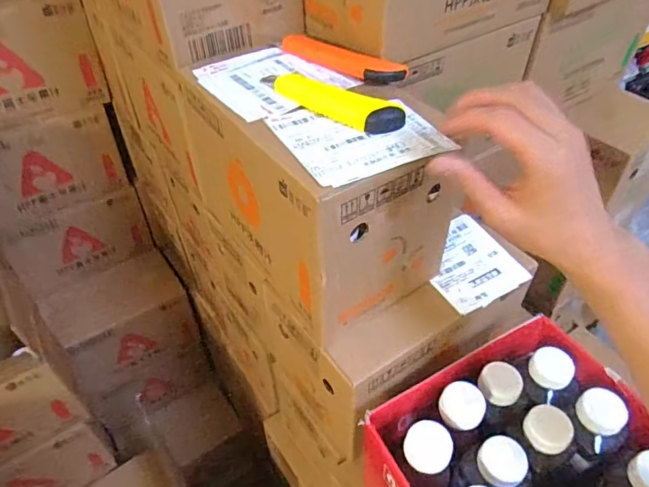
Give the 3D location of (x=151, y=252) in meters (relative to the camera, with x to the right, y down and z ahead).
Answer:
(-0.395, 0.020, 1.096)

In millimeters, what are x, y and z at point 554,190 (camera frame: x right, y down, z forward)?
(146, -33, 304)

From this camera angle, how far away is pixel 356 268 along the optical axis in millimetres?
423

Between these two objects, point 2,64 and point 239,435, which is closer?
point 2,64

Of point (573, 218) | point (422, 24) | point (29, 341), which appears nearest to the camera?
point (573, 218)

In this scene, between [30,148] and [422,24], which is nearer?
[422,24]

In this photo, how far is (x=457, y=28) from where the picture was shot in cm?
51.7

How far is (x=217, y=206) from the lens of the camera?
59.3cm

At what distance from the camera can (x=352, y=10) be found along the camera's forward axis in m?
0.489

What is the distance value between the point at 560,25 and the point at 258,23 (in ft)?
1.301

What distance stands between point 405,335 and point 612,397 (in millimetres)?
194

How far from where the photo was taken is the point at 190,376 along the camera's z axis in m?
1.145

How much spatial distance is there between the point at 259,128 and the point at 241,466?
1070 millimetres

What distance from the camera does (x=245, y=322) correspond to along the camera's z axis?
714mm

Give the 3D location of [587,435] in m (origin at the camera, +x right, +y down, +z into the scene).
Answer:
(0.247, 0.180, 0.449)

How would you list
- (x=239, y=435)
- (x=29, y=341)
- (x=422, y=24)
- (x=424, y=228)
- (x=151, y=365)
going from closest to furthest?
(x=424, y=228)
(x=422, y=24)
(x=29, y=341)
(x=151, y=365)
(x=239, y=435)

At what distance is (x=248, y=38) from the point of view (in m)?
0.530

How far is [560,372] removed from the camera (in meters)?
0.474

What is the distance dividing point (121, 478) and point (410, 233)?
2.743 ft

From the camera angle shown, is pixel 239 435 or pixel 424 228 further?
pixel 239 435

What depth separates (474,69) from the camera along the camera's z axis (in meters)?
0.586

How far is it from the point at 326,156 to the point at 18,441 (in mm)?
721

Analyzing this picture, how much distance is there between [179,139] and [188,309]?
55.4 cm
